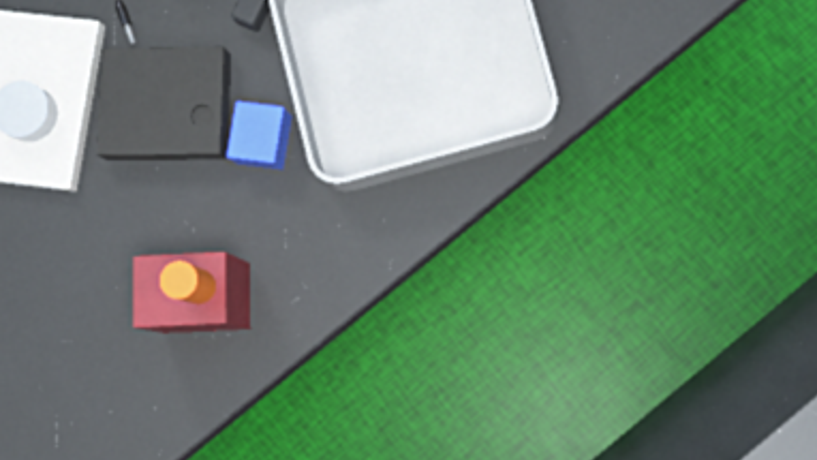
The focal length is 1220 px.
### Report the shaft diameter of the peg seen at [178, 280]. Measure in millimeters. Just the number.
28

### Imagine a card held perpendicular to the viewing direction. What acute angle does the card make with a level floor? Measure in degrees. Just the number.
12

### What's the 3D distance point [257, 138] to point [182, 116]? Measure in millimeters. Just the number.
71

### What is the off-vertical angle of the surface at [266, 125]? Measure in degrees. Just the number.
89

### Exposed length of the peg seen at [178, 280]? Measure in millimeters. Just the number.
48

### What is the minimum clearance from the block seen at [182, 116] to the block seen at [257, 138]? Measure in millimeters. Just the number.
9

